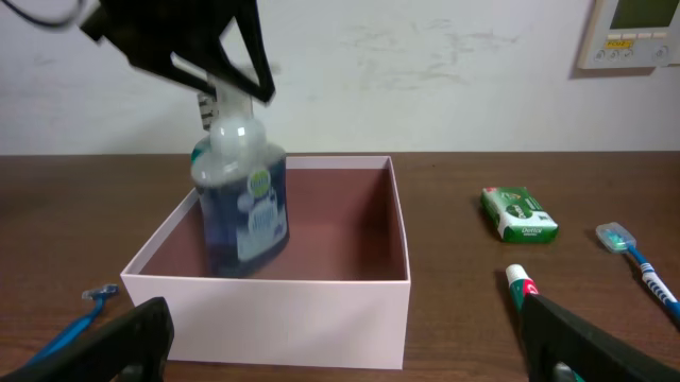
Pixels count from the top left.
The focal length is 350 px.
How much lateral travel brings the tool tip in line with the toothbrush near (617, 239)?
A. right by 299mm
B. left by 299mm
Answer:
A
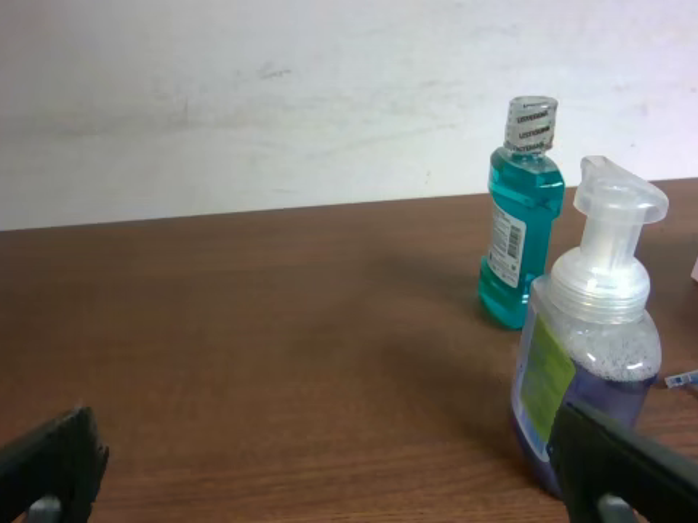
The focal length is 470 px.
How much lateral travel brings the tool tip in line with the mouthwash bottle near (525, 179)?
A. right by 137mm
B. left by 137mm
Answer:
A
